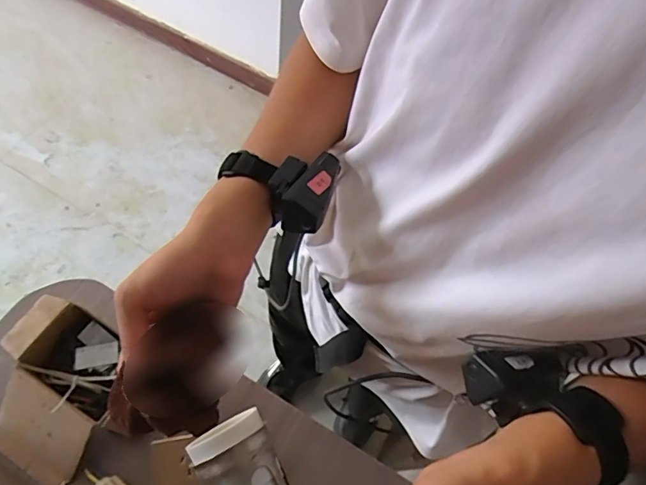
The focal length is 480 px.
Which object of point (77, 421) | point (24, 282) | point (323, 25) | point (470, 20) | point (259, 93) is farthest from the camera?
point (259, 93)

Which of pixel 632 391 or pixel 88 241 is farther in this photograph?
pixel 88 241

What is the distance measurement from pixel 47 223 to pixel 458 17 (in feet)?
5.601

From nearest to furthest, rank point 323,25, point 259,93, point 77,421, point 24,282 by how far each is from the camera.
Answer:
point 323,25, point 77,421, point 24,282, point 259,93

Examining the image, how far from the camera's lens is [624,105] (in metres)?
0.213

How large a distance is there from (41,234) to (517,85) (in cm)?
173.1

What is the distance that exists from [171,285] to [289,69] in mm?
220

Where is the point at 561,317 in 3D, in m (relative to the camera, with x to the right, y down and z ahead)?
(0.132, 0.041, 0.276)

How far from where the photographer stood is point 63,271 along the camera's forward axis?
155.3 cm

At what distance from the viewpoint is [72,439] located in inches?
21.84

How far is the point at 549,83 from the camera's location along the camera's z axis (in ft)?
0.743

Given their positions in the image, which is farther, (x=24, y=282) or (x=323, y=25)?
(x=24, y=282)

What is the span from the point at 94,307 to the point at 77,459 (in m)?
0.198

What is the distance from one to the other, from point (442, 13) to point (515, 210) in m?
0.115

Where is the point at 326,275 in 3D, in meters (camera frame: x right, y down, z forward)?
(0.003, 0.029, 0.442)

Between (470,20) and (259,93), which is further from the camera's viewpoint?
(259,93)

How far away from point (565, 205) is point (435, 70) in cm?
10.0

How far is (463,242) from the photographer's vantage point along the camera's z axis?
0.318 metres

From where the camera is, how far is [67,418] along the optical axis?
55.0 centimetres

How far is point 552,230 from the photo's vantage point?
0.869ft

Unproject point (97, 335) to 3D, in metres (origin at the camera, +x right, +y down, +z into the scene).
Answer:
(-0.295, 0.121, 0.621)

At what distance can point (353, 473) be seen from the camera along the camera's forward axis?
626 mm

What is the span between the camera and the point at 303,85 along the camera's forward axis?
41.9 cm
